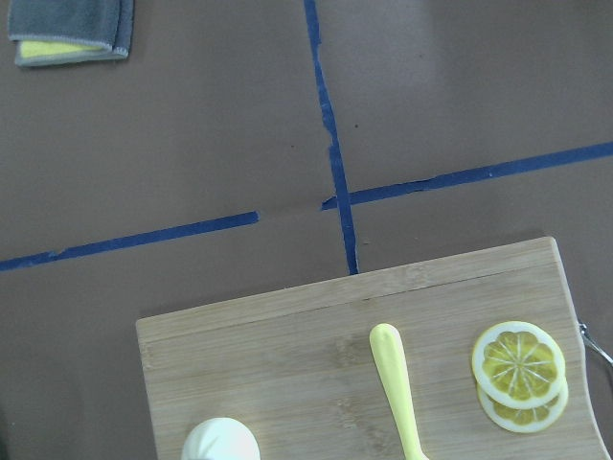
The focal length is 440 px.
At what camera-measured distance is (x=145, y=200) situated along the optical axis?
392mm

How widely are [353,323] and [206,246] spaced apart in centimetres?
14.1

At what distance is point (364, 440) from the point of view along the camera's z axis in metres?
0.329

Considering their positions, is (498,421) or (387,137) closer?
(498,421)

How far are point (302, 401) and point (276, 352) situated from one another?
42 mm

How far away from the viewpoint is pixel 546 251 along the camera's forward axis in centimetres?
31.4

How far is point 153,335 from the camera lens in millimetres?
367

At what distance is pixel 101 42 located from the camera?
1.282 feet

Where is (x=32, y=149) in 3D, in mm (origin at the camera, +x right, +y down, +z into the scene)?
(-261, -75, 418)

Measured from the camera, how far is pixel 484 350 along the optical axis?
309mm

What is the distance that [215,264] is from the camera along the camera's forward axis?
0.376 meters

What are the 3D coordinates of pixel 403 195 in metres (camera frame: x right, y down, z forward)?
(0.076, -0.026, 0.349)

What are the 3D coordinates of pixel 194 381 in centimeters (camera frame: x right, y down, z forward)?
(-9.1, 12.4, 35.7)

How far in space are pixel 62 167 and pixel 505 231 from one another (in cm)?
38.8

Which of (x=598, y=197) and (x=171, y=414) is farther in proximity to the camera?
(x=171, y=414)

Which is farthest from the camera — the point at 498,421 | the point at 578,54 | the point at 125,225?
the point at 125,225

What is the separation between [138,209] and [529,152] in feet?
1.065

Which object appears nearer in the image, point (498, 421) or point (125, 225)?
point (498, 421)

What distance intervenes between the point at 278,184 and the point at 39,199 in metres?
0.230

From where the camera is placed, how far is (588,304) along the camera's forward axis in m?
0.319

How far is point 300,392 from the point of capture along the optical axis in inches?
13.37

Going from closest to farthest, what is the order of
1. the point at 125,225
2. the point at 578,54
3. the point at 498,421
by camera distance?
the point at 498,421, the point at 578,54, the point at 125,225

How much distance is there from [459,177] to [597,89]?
4.60 inches
